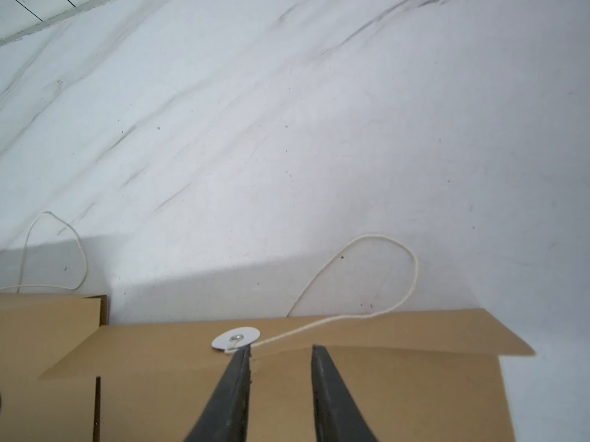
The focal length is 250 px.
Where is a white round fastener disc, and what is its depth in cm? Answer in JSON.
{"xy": [240, 336], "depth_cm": 14.2}
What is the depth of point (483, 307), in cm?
12.4
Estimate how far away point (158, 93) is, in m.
0.205
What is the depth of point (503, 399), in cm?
11.7
